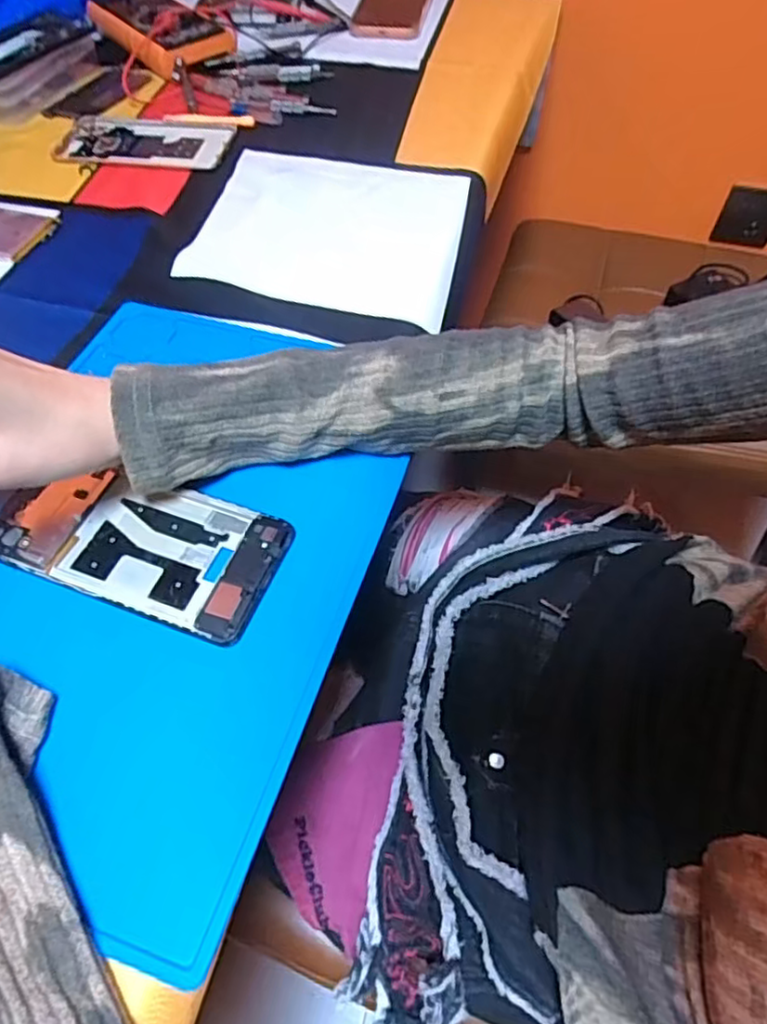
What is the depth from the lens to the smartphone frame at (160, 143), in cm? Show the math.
Edges: (69, 136), (228, 150)
True size parallel to the image plane ≈ 14.8 cm
Size in the image = sqrt((228 - 69)^2 + (150 - 136)^2) = 160 px
Focal length ≈ 640 px
Depth = focal length * true size / size in the image = 640 * 14.8 / 160 = 59.2 cm
